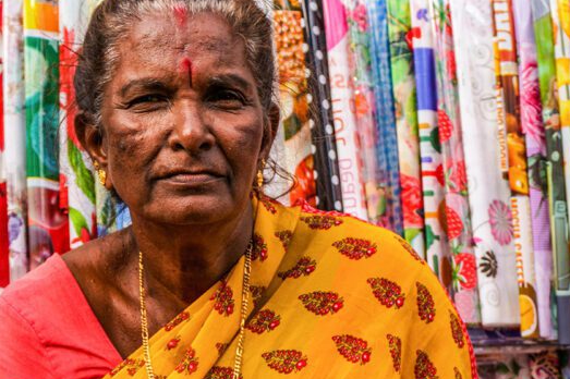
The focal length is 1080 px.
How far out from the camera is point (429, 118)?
2.75 metres

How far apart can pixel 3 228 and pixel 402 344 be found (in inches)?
50.3

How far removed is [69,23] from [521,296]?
132 cm

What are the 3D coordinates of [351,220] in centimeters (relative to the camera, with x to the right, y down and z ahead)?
(11, 5, 180)

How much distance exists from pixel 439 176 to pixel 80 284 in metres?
1.30

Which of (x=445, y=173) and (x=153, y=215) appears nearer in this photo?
(x=153, y=215)

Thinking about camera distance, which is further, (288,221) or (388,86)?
(388,86)

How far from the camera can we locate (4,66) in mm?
2579

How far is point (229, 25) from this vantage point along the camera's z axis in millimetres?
1591

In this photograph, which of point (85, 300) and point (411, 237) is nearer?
point (85, 300)

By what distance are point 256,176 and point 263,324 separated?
0.83ft

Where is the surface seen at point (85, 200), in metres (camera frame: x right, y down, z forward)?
(-0.47, 0.03, 2.57)

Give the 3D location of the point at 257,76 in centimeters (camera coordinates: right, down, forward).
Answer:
(-4, -17, 165)

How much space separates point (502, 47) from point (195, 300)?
1412mm

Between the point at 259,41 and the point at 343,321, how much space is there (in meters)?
0.45

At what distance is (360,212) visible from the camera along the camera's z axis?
2722mm

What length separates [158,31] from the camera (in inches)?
61.3

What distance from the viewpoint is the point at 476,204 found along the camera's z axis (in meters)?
2.74

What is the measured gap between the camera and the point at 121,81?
1.58 metres

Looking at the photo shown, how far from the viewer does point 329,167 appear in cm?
270

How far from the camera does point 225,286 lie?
164 cm
